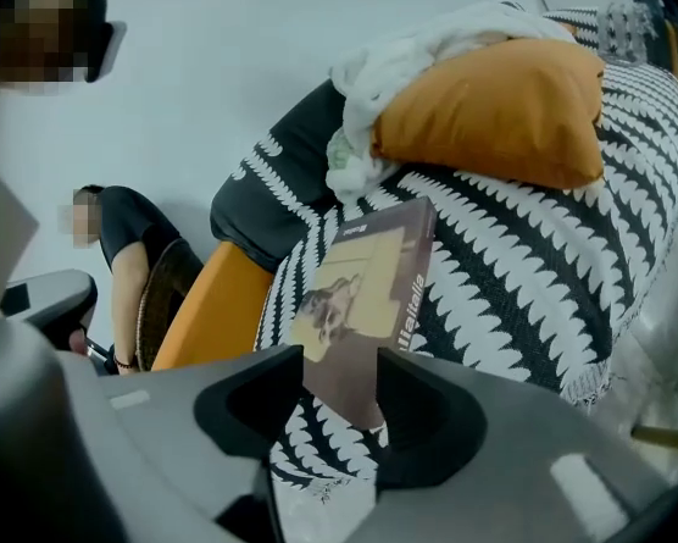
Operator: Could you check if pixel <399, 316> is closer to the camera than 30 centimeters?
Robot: yes
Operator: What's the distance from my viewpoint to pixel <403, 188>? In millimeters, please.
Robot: 295 millimeters
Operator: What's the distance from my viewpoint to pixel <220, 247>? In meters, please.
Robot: 0.484 meters
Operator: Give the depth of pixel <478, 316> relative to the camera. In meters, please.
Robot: 0.134 meters
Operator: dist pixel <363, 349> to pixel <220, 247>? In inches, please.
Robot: 20.2 inches
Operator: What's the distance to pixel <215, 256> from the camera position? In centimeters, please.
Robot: 44.6 centimeters
